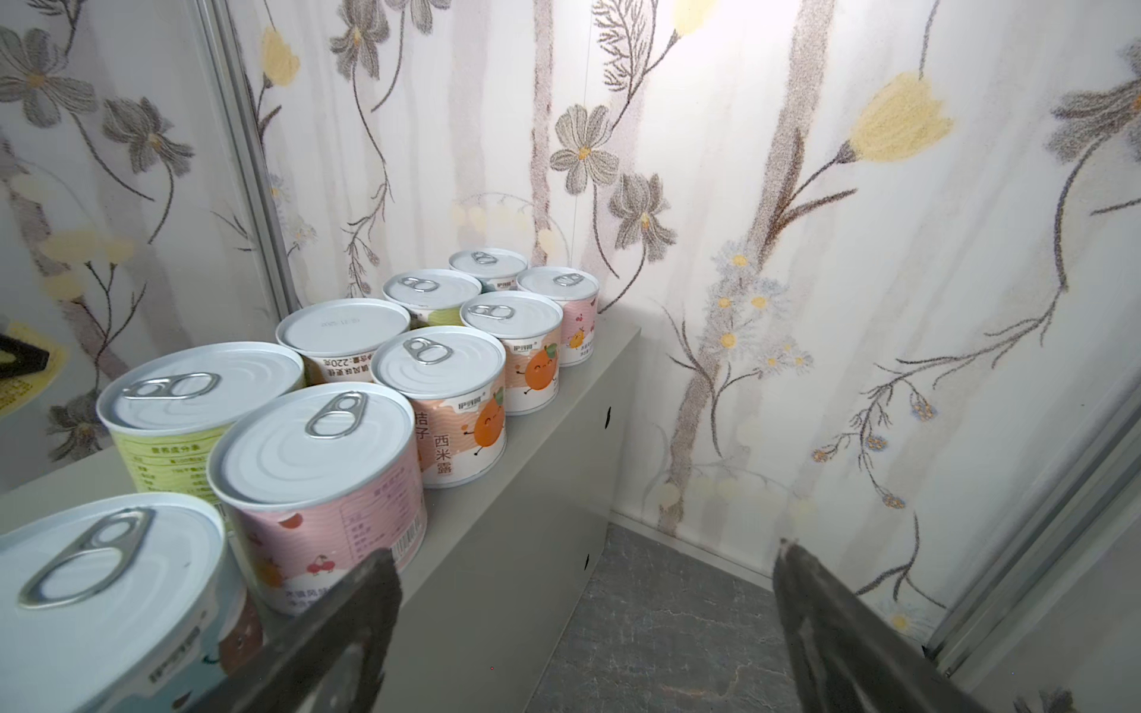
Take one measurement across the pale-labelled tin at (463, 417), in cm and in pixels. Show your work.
True size ≈ 9.4 cm
Endpoints: (422, 328), (488, 469)
Apparent size = sqrt((488 - 422)^2 + (469 - 328)^2) = 156 px
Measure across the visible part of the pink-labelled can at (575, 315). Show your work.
True size ≈ 8.5 cm
Endpoints: (548, 266), (593, 348)
Apparent size = sqrt((593 - 548)^2 + (348 - 266)^2) = 94 px
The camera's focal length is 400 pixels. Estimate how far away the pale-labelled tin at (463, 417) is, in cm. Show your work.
Distance from the camera = focal length * true size / apparent size = 400 * 9.4 / 156 = 24.1 cm
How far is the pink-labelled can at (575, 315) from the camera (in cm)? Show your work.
Distance from the camera = focal length * true size / apparent size = 400 * 8.5 / 94 = 36.2 cm
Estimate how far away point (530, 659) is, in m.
0.40
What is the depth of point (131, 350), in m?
0.63
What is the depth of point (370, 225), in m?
0.68
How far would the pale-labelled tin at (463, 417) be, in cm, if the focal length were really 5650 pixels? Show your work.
Distance from the camera = focal length * true size / apparent size = 5650 * 9.4 / 156 = 340.4 cm
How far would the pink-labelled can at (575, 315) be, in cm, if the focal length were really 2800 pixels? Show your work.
Distance from the camera = focal length * true size / apparent size = 2800 * 8.5 / 94 = 253.2 cm
